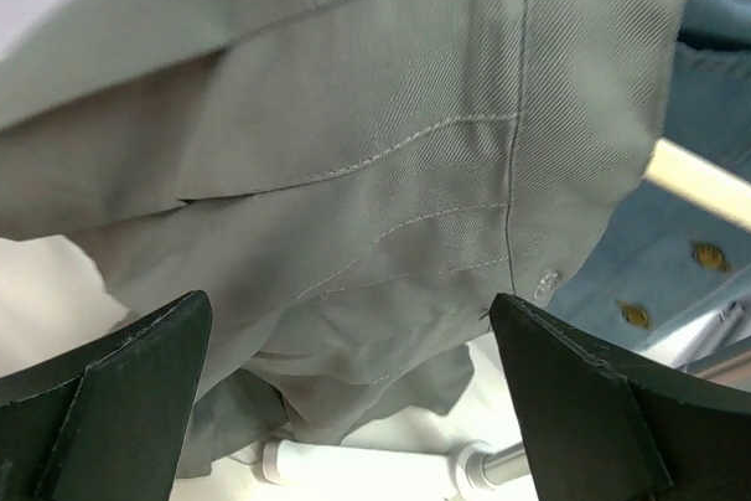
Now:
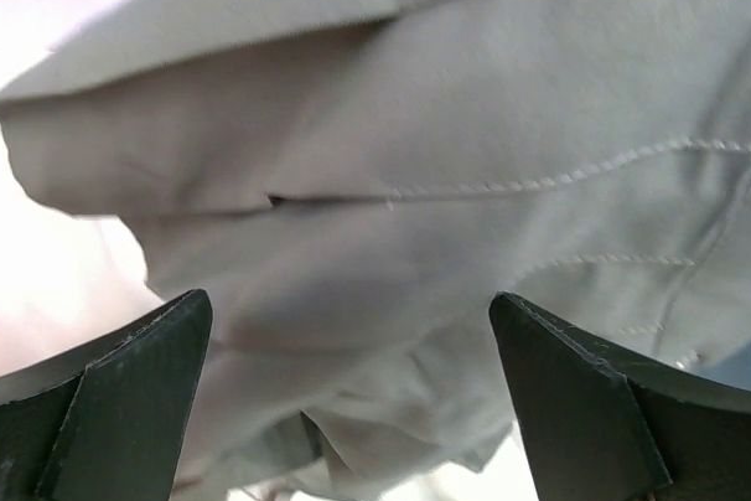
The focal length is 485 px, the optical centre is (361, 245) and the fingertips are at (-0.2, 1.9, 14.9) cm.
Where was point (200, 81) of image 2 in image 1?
[96, 113]
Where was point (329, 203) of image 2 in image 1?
[226, 199]
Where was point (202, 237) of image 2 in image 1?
[137, 240]
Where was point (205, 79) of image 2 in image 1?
[100, 111]
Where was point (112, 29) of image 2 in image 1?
[9, 77]
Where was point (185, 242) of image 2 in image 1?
[124, 246]
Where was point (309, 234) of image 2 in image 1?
[218, 226]
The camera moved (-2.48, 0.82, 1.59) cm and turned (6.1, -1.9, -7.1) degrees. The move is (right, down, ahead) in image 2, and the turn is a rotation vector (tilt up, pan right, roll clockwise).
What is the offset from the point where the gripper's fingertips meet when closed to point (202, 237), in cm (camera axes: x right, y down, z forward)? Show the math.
In image 1: (137, 240)
Lens distortion: small
Without the rotation = (137, 240) rotated by (-6.1, 1.9, 7.1) degrees = (155, 265)
Disparity in x = 155 - 202 = -47 px
Pixels from centre = 155 - 361 = -206 px
Depth = (focal length · move right - pixels from centre · move ahead) / disparity = (485 · (-2.48) - (-206) · 1.59) / (-47) = (-1202.8 - (-327.54)) / (-47) = -875.26 / (-47) = 18.6 cm
Right of the camera = (x - centre x) · depth / focal length = (202 - 361) · 18.6 / 485 = -6.1 cm
Down from the camera = (y - centre y) · depth / focal length = (237 - 245) · 18.6 / 485 = -0.3 cm
Offset = (right, down, depth) - fingertips = (-6.1, -0.3, 18.6) - (-0.2, 1.9, 14.9) = (-5.9, -2.2, 3.7) cm
Would the fingertips close on that exact spot? no
